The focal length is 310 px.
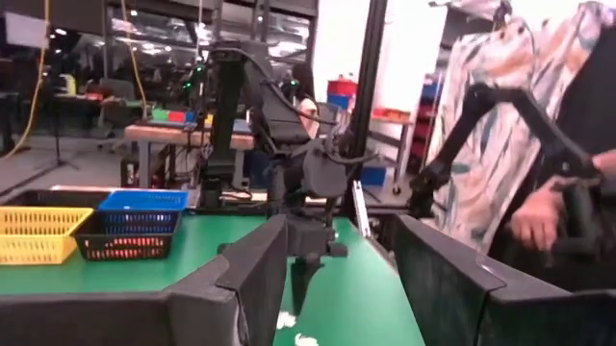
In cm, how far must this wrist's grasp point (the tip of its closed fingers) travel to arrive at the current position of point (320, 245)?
30.5

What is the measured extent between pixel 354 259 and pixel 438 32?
4.13 meters

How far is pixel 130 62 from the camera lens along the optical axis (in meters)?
3.69

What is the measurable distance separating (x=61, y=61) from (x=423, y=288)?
446.9 centimetres

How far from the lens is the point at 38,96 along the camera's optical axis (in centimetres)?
322.5

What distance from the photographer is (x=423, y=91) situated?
4021 millimetres

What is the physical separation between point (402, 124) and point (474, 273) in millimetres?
3492

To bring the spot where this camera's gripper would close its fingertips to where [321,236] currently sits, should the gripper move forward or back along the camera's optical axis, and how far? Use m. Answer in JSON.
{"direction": "forward", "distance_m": 0.295}

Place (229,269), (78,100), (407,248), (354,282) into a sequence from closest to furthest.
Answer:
(229,269), (407,248), (354,282), (78,100)

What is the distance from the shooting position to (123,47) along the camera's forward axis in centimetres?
364.1

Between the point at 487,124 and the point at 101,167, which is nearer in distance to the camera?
the point at 487,124

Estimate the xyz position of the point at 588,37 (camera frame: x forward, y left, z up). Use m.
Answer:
(1.419, -1.272, 0.641)

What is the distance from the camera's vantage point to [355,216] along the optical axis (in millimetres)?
841

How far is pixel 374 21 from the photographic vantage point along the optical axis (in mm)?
756

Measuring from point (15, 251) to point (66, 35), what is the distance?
398.0 centimetres

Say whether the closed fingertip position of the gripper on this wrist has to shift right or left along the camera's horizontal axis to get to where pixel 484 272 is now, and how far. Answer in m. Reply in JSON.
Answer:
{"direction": "right", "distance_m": 0.026}

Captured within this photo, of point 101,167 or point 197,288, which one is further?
point 101,167

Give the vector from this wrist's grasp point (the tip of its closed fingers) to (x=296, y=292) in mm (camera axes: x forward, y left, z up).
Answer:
(333, 31, -146)

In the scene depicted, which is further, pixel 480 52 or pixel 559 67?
pixel 480 52

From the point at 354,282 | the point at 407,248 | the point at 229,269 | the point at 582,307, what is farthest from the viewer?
the point at 354,282

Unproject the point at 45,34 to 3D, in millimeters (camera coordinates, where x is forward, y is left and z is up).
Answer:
(3106, 2673, 1432)

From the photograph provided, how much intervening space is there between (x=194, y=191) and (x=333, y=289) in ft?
1.45

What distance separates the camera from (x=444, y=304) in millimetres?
72

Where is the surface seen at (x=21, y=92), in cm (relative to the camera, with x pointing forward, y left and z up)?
(319.9, 300.3, 86.7)

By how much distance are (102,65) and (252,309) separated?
14.600 feet

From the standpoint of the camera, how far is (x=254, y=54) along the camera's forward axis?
530mm

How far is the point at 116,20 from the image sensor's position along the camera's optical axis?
3.62 m
